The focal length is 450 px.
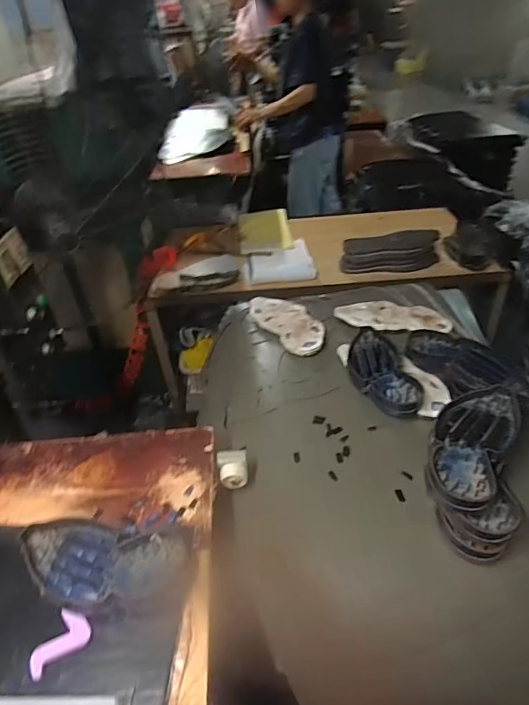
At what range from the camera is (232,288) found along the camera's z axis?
1.548 meters

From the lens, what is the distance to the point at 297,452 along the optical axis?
80.6 centimetres

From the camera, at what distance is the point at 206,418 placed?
968 mm

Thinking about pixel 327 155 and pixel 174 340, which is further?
pixel 327 155

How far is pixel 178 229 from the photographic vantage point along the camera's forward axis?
1800 mm

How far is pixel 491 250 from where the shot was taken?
200.9 centimetres

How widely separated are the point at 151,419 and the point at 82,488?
1.371 m

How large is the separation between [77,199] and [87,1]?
49.5 centimetres

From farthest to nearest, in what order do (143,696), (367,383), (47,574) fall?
(367,383), (47,574), (143,696)

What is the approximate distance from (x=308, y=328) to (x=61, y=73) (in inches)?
41.33

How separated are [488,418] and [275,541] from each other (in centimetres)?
39.0

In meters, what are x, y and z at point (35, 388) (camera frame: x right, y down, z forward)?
(-0.558, 0.087, 1.109)

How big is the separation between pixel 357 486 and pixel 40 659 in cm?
48.2

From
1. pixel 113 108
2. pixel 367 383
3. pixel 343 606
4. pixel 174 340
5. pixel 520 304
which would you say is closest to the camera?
pixel 343 606

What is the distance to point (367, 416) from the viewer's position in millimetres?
860

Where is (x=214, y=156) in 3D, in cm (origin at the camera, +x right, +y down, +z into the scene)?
(-20.2, -79.8, 185.0)

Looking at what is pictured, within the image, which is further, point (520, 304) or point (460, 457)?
point (520, 304)

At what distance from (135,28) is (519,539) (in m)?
1.532

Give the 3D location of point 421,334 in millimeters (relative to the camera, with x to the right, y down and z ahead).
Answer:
(328, -37, 950)

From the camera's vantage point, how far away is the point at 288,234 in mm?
1855

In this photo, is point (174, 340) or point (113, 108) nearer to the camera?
point (113, 108)

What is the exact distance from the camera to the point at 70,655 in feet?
1.675

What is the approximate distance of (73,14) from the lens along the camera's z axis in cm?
117.1
